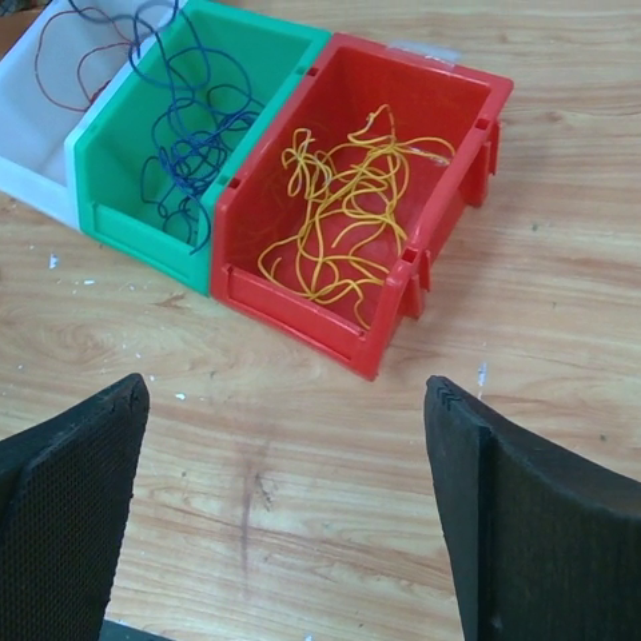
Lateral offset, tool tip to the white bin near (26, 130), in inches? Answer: Maybe 8.9 in to the left.
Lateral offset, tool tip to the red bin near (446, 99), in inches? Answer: Maybe 3.4 in to the right.
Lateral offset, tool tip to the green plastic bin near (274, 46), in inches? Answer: Maybe 0.8 in to the left.
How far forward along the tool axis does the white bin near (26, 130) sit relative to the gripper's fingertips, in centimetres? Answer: 33.4 cm ahead.
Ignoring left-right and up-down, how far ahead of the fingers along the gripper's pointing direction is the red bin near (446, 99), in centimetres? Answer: Roughly 24.0 cm ahead of the tips.
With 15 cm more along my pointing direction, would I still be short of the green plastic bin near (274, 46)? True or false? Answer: True
